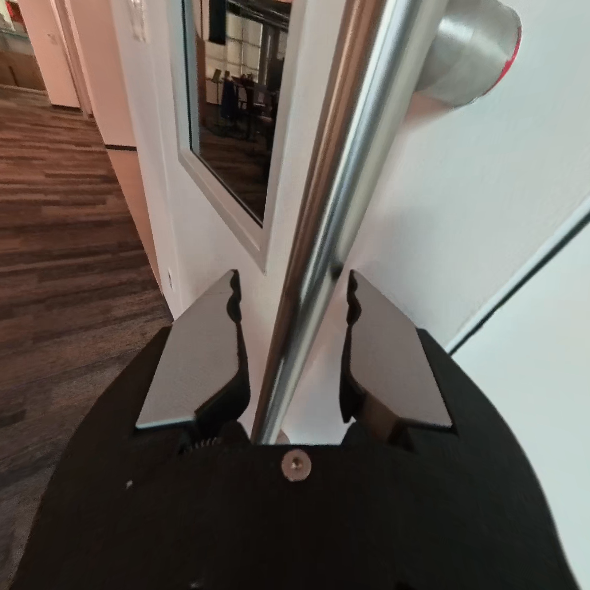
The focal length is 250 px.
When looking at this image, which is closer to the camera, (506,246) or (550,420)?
(506,246)

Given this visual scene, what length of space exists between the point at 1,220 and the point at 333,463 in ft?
10.751

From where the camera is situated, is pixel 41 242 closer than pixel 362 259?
No

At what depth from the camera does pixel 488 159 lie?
0.111 m

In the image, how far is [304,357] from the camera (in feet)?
0.638

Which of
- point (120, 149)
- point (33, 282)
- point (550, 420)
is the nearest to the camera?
point (550, 420)

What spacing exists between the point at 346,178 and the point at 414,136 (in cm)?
6.1

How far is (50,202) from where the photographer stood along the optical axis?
242.9 cm

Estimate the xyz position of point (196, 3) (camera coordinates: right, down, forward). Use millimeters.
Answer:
(-148, -440, 374)

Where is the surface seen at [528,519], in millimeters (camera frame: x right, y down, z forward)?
(43, 42, 46)

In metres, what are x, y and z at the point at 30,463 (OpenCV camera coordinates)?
(-1.057, 0.675, 0.990)

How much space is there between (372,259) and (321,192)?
0.080m

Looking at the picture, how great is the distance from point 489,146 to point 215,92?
724 mm

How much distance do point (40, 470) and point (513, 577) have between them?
155.2 cm

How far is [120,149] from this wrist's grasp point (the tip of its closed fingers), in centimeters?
524.1

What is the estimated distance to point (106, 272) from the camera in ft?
6.134

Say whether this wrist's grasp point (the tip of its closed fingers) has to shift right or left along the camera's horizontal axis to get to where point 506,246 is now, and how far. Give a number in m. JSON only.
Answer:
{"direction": "right", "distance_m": 0.097}

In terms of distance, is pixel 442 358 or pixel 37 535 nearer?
pixel 37 535

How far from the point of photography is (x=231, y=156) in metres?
0.541

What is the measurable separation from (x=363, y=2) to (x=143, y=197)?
11.227 feet

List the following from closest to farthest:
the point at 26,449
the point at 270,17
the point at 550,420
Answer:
the point at 550,420
the point at 270,17
the point at 26,449

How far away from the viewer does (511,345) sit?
0.457 ft

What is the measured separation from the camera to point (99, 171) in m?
3.206

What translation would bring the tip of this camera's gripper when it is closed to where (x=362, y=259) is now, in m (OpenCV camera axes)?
(0.051, -0.013, 0.033)

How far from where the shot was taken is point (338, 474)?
4.8cm

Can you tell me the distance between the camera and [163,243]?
3.976ft

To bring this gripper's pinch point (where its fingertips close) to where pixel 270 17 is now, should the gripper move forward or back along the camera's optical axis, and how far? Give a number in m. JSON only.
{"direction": "forward", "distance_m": 0.150}
